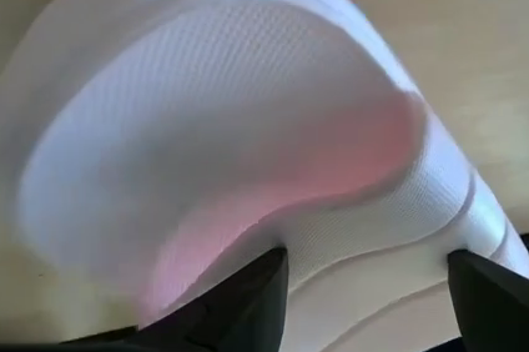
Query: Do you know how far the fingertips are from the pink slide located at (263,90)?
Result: Distance is 5.2 cm.
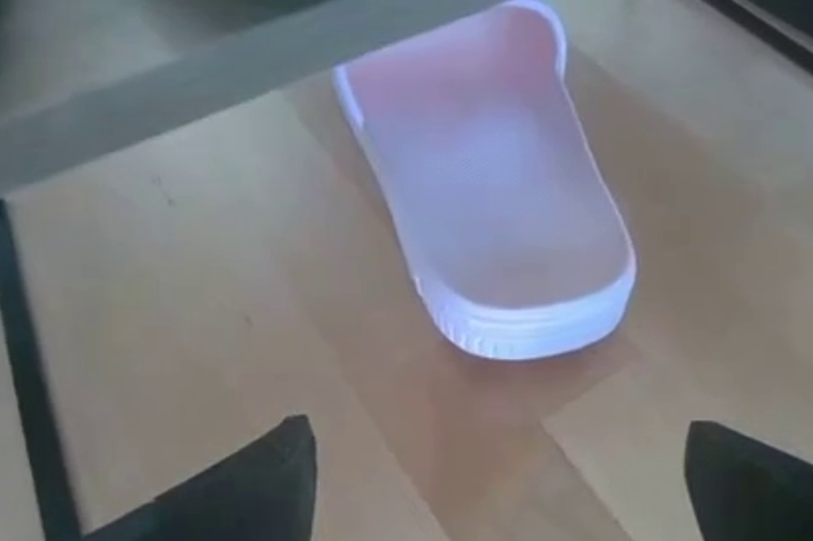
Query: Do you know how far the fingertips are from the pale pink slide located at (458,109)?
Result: Distance is 20.8 cm.
